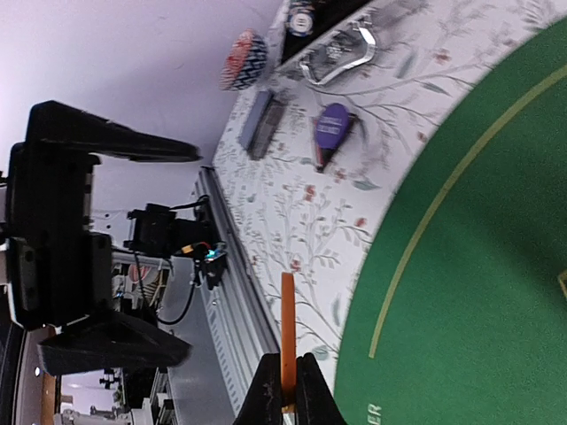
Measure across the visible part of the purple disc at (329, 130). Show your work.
Actual size ≈ 4.6 cm
Edges: (322, 148), (341, 104)
Size in pixels = √((341 − 322)² + (148 − 104)²) = 48 px
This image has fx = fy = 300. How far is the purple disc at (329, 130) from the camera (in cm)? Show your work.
Distance = focal length × actual size / size in pixels = 300 × 4.6 / 48 = 28.8 cm
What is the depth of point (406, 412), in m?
0.163
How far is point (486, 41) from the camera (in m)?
0.157
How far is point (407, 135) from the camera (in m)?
0.214
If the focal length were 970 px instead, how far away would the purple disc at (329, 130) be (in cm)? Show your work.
Distance = focal length × actual size / size in pixels = 970 × 4.6 / 48 = 93.0 cm
